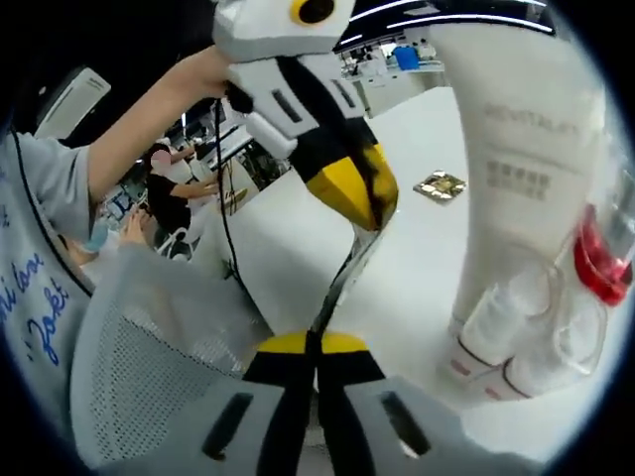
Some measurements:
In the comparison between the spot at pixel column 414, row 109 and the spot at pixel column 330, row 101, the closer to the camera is the spot at pixel column 330, row 101.
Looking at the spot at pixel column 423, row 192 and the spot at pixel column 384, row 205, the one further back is the spot at pixel column 423, row 192.
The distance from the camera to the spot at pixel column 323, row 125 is 10.5 cm.
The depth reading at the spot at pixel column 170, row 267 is 20.0 cm.
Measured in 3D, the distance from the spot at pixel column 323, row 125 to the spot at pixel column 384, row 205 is 5.7 cm.
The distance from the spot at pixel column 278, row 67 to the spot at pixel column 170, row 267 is 22.8 cm.
